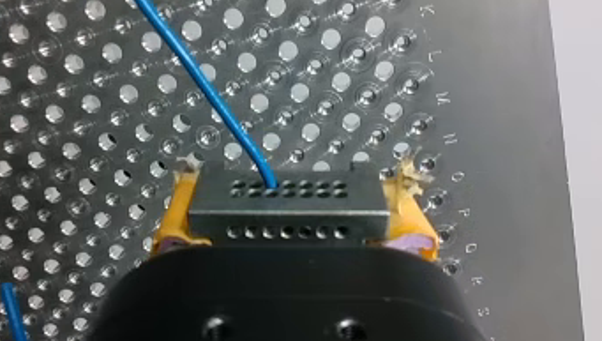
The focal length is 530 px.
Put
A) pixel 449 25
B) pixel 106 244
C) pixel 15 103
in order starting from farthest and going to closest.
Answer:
pixel 106 244 → pixel 15 103 → pixel 449 25

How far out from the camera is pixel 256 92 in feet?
0.83

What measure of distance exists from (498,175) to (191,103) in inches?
6.05

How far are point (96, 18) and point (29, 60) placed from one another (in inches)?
1.62

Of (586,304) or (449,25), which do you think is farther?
(586,304)

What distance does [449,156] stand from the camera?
0.849 ft

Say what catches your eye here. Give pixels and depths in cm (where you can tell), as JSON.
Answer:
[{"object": "perforated table", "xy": [46, 121], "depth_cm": 26.2}, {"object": "blue cable", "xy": [188, 68]}, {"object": "connector", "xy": [290, 200]}]

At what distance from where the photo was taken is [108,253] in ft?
0.95

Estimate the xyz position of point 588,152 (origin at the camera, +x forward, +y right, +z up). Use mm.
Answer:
(258, 138, 9)

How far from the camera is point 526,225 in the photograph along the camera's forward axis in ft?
0.89

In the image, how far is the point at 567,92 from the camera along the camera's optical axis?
0.814ft

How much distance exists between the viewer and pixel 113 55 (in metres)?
0.25

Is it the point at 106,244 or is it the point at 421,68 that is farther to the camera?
the point at 106,244

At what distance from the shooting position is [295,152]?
263 millimetres

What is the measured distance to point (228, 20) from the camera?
9.41 inches

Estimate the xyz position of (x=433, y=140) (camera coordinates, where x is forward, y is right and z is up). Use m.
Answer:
(0.256, 0.064, 0.014)

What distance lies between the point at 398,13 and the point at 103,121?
15.1 centimetres

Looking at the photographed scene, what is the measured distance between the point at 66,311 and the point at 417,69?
238 mm
